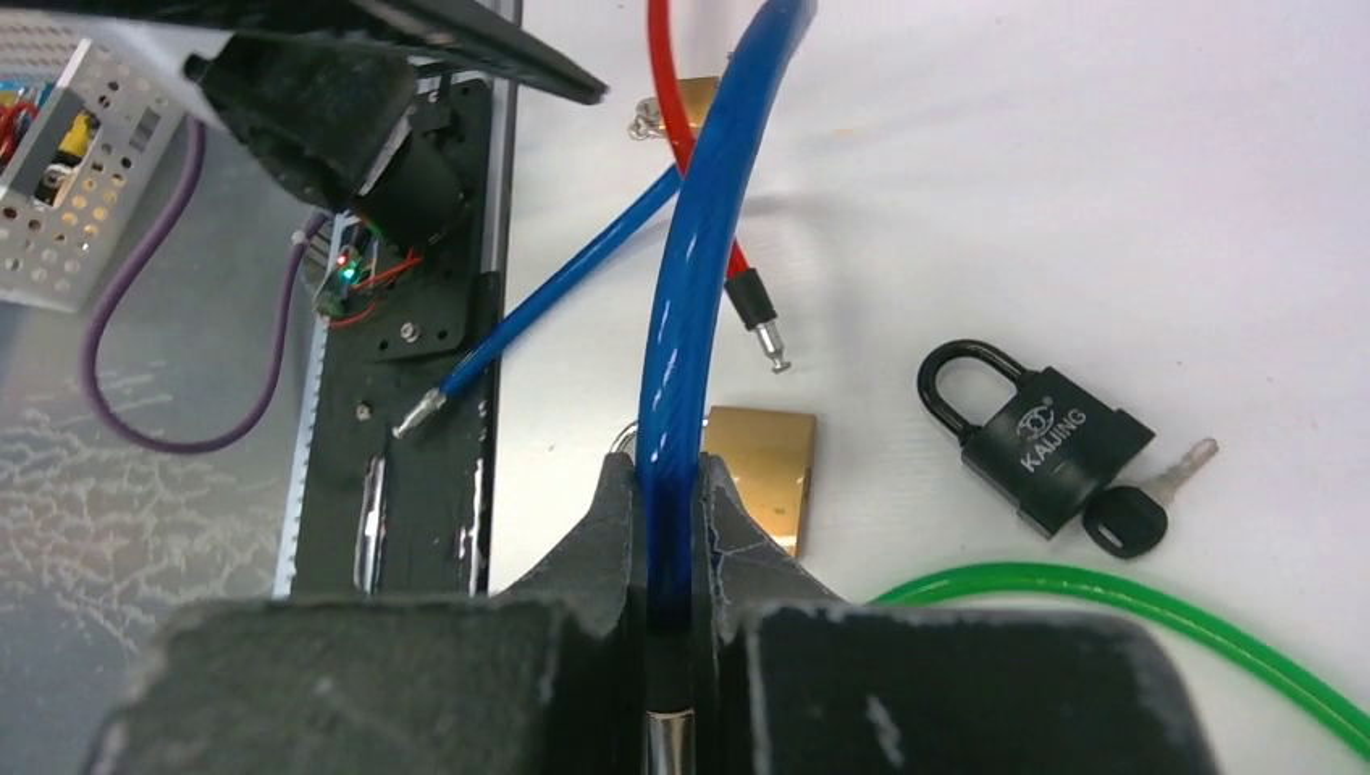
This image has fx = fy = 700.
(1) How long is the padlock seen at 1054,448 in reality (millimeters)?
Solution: Best guess, 87 millimeters.
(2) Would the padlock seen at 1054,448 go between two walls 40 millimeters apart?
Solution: no
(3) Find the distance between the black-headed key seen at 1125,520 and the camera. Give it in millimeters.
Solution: Somewhere near 275 millimeters.
